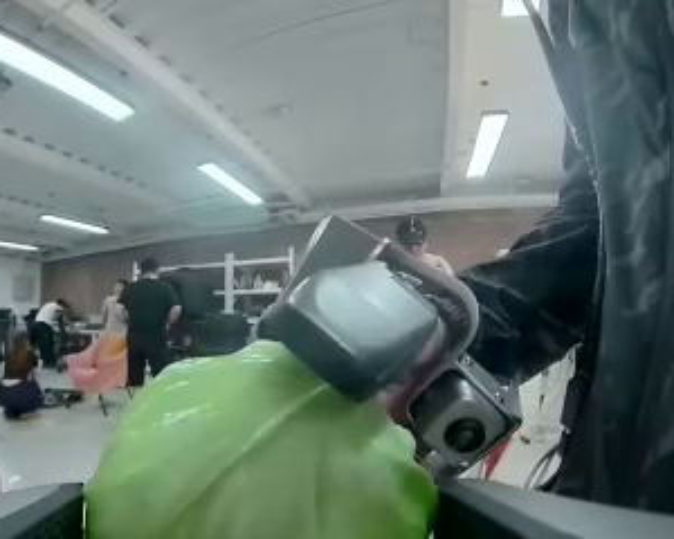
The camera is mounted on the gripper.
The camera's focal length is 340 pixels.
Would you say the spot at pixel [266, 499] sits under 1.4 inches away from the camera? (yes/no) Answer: no
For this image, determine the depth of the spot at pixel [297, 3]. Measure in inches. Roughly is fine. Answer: 69 inches
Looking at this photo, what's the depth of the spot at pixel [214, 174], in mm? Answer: 3197 millimetres
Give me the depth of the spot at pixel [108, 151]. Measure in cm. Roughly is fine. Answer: 308 centimetres
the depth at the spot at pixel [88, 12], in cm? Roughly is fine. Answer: 137 centimetres
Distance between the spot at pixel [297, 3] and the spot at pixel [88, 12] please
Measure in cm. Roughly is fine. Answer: 120 centimetres
